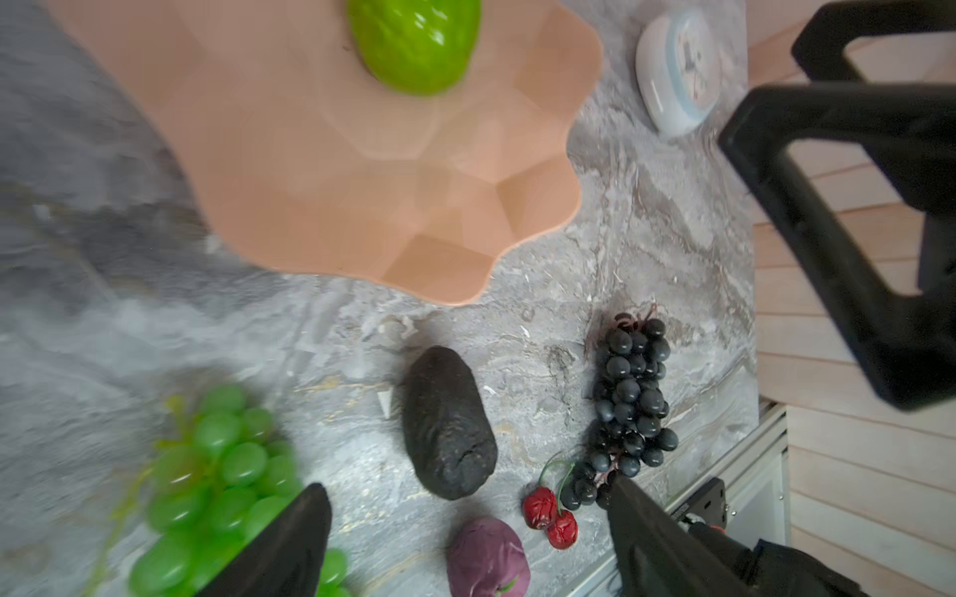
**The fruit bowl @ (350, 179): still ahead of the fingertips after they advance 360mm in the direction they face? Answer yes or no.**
No

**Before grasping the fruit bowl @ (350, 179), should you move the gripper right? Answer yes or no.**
No

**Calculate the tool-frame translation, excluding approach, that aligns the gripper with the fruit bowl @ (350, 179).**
Left by 70mm / up by 61mm

